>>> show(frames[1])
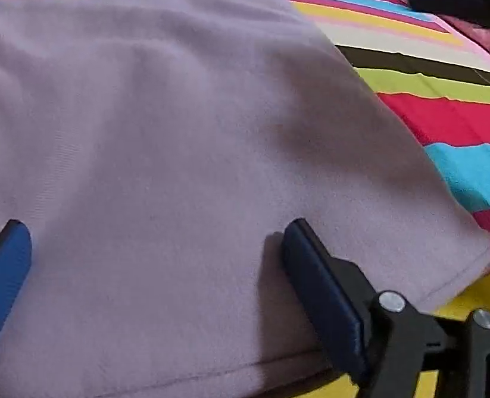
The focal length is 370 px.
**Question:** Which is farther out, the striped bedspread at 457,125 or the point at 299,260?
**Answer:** The striped bedspread at 457,125 sits farther back.

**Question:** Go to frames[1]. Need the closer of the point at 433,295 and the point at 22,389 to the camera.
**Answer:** The point at 22,389 sits closer.

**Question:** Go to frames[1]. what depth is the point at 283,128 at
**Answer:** The point at 283,128 sits about 16.1 centimetres away.

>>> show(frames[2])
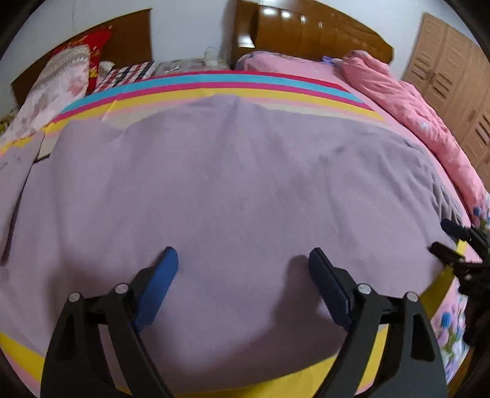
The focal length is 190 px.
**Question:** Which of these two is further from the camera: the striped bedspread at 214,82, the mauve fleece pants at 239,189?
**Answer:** The striped bedspread, by depth.

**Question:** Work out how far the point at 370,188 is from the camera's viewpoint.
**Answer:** It's about 16.5 centimetres away.

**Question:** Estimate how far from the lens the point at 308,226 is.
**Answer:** It's roughly 13.3 centimetres from the lens.

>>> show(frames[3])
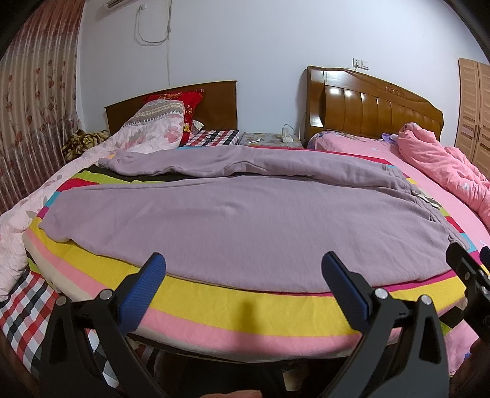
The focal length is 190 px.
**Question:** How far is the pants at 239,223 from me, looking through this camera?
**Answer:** The pants at 239,223 sits about 25.2 centimetres away.

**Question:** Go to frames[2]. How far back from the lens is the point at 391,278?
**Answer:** 10.9 centimetres.

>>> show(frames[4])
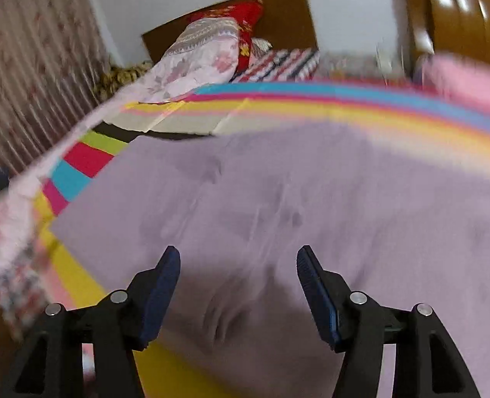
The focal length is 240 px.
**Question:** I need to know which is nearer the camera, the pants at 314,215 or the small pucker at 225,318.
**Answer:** It's the small pucker.

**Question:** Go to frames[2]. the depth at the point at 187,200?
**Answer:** It's 13.3 centimetres away.

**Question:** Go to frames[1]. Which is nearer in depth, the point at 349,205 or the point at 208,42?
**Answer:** The point at 349,205 sits closer.

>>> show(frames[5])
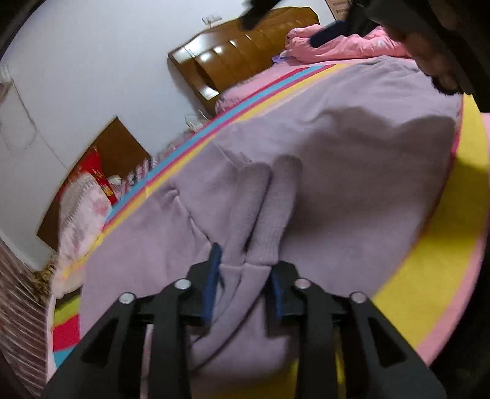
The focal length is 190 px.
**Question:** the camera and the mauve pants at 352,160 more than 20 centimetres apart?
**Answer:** No

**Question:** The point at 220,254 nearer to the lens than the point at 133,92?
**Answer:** Yes

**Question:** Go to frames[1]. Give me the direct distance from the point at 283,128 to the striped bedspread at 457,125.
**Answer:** Straight line: 21.7 centimetres.

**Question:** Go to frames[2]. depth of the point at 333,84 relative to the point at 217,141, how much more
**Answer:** By about 27.0 centimetres.

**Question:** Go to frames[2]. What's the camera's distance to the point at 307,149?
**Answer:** It's roughly 18.5 centimetres from the lens.

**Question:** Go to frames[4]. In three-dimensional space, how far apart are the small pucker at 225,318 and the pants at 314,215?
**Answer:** Roughly 10.2 centimetres in a straight line.

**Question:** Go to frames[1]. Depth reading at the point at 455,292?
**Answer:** It's 12.7 centimetres away.

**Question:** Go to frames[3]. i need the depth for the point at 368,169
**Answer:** Close to 33.5 centimetres.

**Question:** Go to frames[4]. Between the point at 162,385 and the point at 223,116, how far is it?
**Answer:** Estimated: 38.5 centimetres.

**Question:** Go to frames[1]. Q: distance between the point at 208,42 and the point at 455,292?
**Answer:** Somewhere around 17.1 centimetres.

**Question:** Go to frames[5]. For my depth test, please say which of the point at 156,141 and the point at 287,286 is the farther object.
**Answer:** It would be the point at 156,141.

